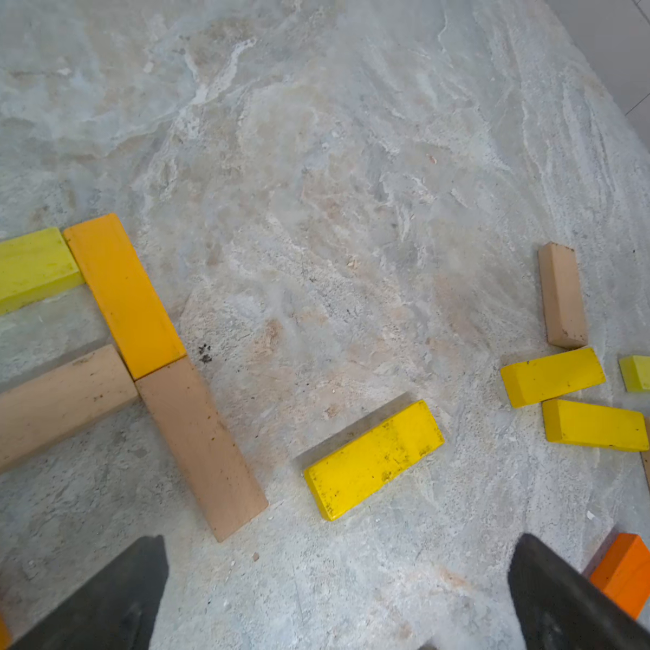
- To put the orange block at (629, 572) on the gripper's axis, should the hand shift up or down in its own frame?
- Down.
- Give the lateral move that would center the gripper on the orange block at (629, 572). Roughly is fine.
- 202 mm to the right.
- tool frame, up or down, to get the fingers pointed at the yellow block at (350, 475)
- Down.
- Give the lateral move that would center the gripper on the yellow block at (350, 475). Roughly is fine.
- 8 mm to the right.
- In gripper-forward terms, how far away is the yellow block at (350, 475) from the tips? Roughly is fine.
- 91 mm.
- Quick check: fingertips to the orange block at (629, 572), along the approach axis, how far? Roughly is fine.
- 93 mm.
